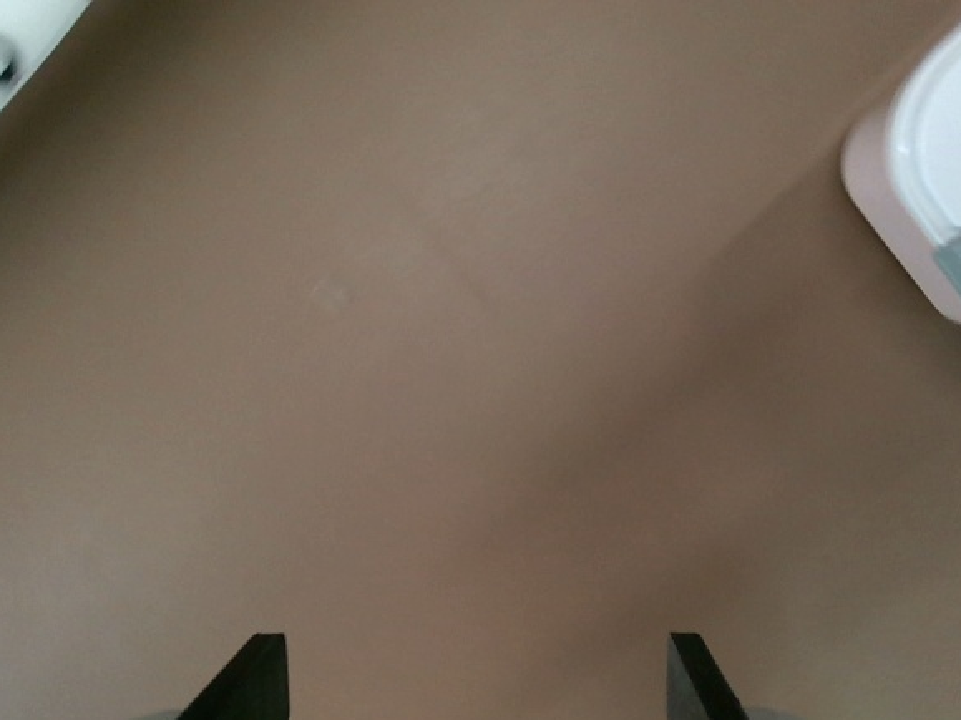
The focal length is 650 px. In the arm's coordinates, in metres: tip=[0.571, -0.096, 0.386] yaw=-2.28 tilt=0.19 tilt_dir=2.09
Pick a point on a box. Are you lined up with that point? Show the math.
Box: pixel (955, 199)
Going straight down, the gripper lands at: (536, 357)
Gap right in the image ≈ 0.241 m
Gap up in the image ≈ 0.115 m
Image right, in the arm's axes = (cos(yaw), sin(yaw)) = (cos(-2.28), sin(-2.28)) = (-0.651, -0.759)
Image up, in the arm's axes = (-sin(yaw), cos(yaw)) = (0.759, -0.651)
Move = gap right × image right + gap up × image up = 0.241 × (-0.651, -0.759) + 0.115 × (0.759, -0.651) = (-0.070, -0.258) m
Target = tip + move = (0.571, -0.096) + (-0.070, -0.258) = (0.501, -0.354) m
Length of the move = √((-0.070)² + (-0.258)²) = 0.267 m
Lined up (within 0.02 m)? 0.267 ≥ 0.02, so no
